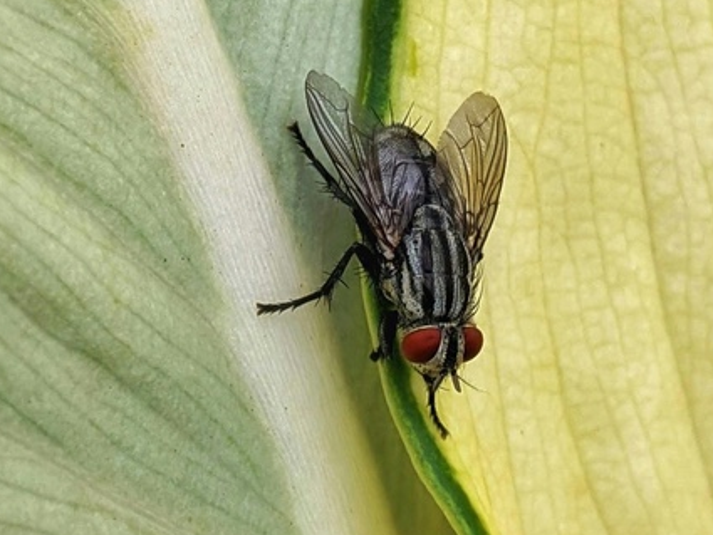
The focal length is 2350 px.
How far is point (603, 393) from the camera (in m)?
0.081
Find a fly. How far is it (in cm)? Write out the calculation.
Position in the image: (410, 222)
Endpoints: (331, 77), (447, 436)
Size in the image = √((447 − 331)² + (436 − 77)²) = 377 px
True size ≈ 1.4 cm
Distance = focal length × true size / size in the image = 2350 × 1.4 / 377 = 8.7 cm
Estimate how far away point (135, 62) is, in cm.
7.9
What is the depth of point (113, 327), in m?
0.076
